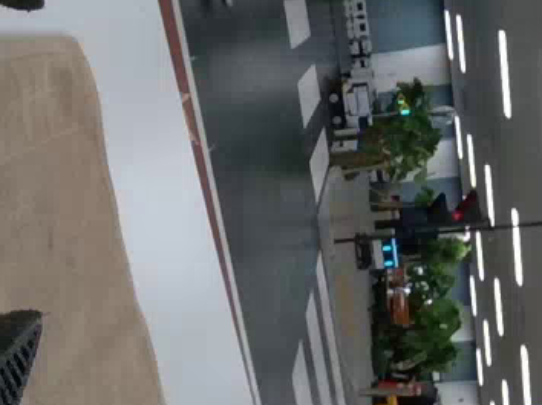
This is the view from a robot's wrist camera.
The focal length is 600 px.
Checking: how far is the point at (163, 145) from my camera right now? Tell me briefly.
The point at (163, 145) is at a depth of 60 centimeters.

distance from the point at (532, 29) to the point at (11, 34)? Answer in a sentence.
The direct distance between the point at (532, 29) and the point at (11, 34) works out to 733 centimeters.

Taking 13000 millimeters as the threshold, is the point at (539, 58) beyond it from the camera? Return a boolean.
False

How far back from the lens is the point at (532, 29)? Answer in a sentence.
The z-distance from the camera to the point at (532, 29) is 672 centimeters.

